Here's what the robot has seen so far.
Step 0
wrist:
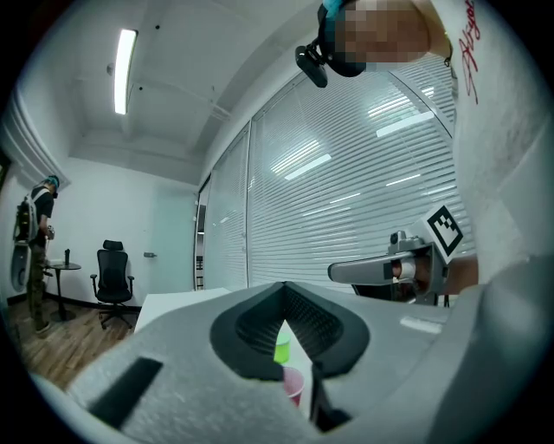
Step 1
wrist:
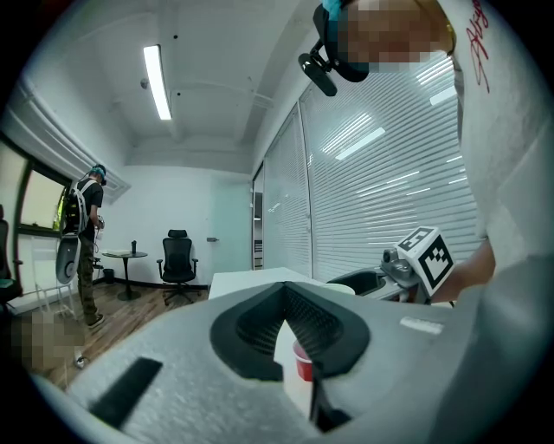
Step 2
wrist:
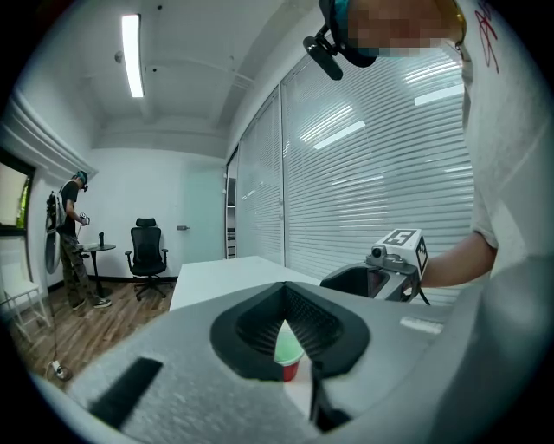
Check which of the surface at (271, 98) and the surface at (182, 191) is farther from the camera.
The surface at (182, 191), it's more distant.

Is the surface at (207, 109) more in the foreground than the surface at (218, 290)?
no

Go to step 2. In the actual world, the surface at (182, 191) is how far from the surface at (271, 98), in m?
It comes to 2.25 m.

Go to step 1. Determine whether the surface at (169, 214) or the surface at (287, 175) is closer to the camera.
The surface at (287, 175) is nearer.

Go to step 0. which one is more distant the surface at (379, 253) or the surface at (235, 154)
the surface at (235, 154)

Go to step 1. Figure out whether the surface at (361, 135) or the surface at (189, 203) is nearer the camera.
The surface at (361, 135) is the nearer one.

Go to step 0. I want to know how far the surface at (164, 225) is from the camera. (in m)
The camera is 1.98 m from the surface at (164, 225).

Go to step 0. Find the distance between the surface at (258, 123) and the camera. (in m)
1.12 m or so.

